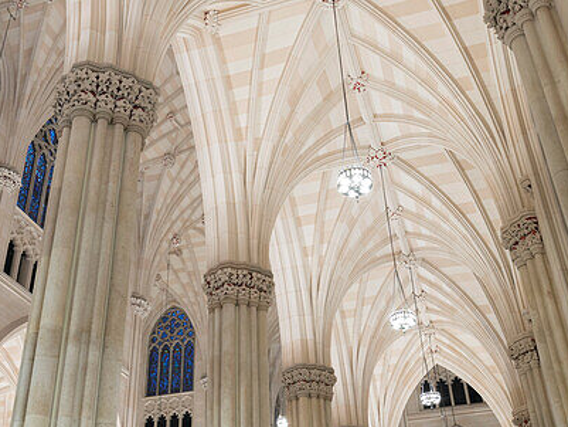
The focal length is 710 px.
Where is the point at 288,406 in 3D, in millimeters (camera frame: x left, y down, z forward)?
(-63, 4524, 16472)

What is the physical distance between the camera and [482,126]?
14525 millimetres

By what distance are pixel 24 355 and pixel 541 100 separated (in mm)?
6247

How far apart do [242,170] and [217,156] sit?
61 centimetres

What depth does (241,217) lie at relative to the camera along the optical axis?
14.1 meters

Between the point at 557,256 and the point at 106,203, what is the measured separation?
5635 mm

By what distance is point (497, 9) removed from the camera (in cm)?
858

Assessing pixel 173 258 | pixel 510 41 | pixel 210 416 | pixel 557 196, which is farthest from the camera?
pixel 173 258

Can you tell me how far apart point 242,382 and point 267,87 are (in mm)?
6045

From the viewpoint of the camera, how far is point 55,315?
781 cm

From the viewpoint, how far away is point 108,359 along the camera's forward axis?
7838 millimetres

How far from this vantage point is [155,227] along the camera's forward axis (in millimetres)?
22320

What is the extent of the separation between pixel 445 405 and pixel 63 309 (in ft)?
94.3

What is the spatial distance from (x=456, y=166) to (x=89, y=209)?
11.0m

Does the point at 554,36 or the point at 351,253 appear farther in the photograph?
the point at 351,253

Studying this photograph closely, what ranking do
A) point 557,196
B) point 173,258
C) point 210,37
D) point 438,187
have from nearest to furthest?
point 557,196
point 210,37
point 438,187
point 173,258

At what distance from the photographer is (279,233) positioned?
60.6 feet

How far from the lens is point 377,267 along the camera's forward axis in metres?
22.1

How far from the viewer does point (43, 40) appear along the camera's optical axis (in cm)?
2049

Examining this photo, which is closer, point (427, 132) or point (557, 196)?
point (557, 196)

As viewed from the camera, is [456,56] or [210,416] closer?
[210,416]

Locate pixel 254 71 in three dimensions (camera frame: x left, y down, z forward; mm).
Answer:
(643, -2890, 14485)

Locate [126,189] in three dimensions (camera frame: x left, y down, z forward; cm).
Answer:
(205, -31, 906)
